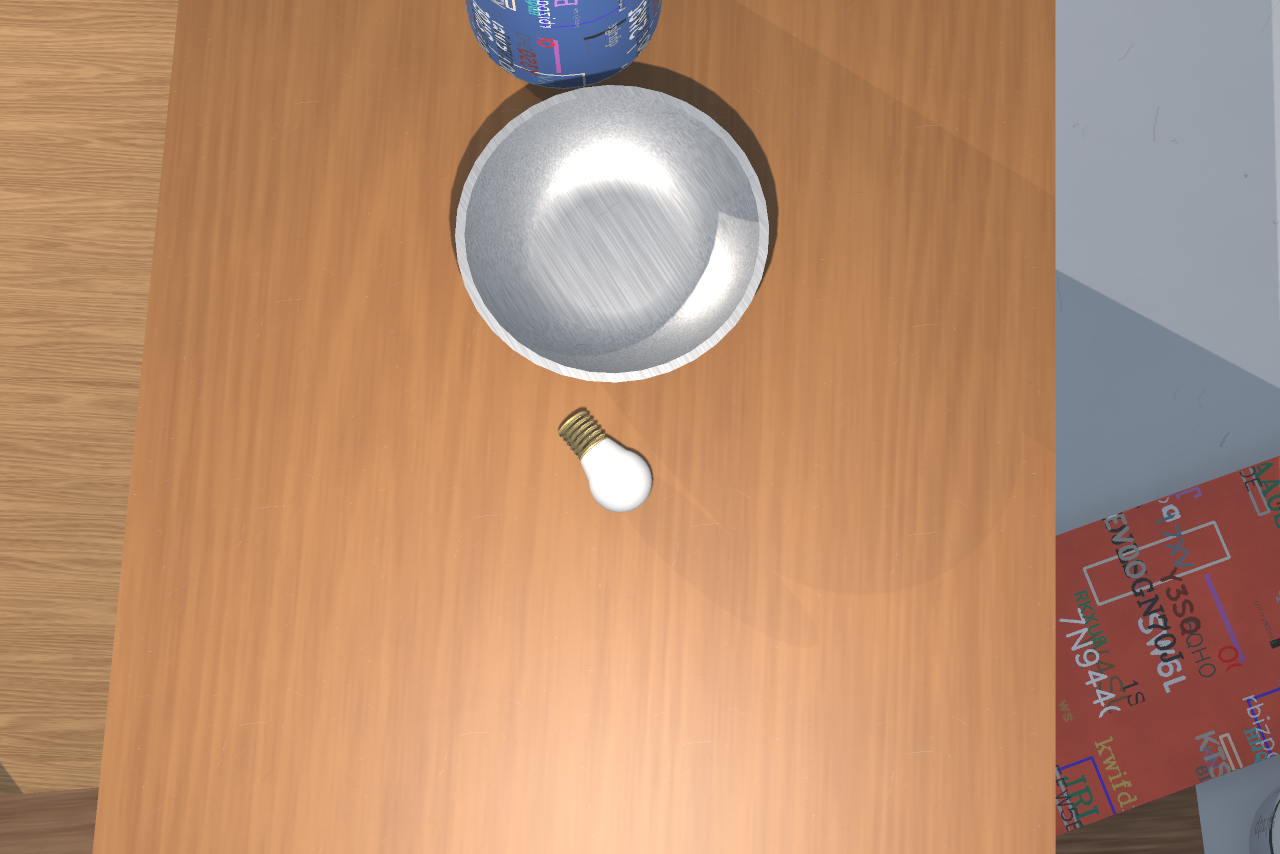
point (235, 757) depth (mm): 732
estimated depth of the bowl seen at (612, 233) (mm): 770
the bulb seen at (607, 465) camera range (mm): 735
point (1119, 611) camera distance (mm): 1135
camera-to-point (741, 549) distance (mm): 747
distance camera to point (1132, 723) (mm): 1121
